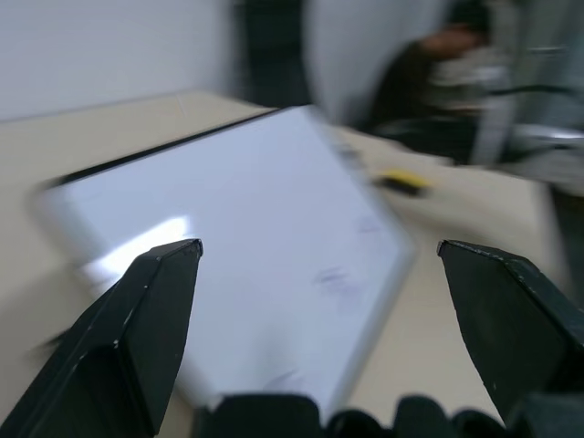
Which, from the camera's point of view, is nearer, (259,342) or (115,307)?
(115,307)

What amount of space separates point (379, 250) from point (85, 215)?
0.758 feet

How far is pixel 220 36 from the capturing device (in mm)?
824

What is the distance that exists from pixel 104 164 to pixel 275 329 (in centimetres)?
12.8

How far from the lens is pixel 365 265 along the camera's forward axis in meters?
0.294

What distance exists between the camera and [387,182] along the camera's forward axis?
0.491m

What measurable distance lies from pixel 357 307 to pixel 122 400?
8.64 inches

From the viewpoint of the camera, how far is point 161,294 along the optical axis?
0.238ft

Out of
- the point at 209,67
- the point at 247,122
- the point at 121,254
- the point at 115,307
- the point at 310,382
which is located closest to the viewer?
the point at 115,307

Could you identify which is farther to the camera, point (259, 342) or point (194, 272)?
point (259, 342)

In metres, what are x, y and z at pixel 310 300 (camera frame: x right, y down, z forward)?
(0.012, 0.053, 0.237)

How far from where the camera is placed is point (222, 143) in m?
0.246

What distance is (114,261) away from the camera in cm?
16.5

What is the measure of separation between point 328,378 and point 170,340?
0.167 metres

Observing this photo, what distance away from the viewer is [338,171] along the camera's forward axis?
329 millimetres

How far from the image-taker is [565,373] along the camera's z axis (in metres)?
0.060

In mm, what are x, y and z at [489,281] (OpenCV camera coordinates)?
(43, 13, 79)

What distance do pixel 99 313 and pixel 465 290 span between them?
0.081 metres

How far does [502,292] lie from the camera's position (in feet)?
0.243

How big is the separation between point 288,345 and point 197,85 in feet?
2.489

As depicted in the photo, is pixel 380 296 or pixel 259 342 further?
pixel 380 296

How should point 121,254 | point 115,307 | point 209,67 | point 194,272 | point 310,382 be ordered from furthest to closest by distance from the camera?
point 209,67
point 310,382
point 121,254
point 194,272
point 115,307

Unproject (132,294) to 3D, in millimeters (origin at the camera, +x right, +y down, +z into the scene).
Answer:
(-29, 13, 65)
